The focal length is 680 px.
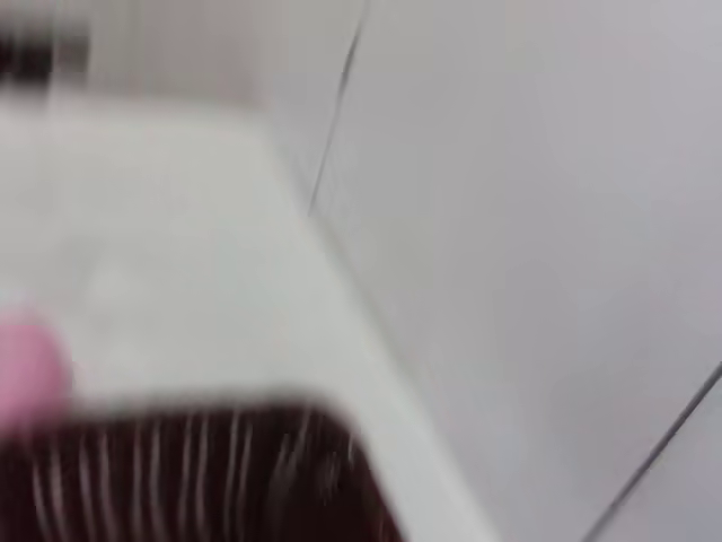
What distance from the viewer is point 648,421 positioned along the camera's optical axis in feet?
1.172

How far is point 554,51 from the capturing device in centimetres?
39.1

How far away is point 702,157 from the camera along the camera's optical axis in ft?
1.040

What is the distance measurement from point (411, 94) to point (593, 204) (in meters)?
0.199

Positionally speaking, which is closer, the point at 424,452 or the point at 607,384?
the point at 607,384

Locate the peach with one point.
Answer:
(28, 367)

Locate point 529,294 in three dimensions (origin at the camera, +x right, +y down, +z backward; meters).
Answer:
(0.100, 0.013, -0.424)

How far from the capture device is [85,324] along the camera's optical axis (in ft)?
1.693

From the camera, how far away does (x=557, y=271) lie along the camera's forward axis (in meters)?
0.402

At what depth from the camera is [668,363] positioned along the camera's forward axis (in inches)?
13.50

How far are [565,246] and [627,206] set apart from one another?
49 mm

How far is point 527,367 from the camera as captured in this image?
1.417 ft

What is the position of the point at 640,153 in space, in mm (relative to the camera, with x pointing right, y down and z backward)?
(136, -60, -346)

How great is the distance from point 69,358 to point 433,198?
11.25 inches

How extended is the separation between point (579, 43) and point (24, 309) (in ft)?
1.389

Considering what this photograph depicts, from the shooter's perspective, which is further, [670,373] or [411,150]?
[411,150]

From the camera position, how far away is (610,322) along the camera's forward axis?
0.372m
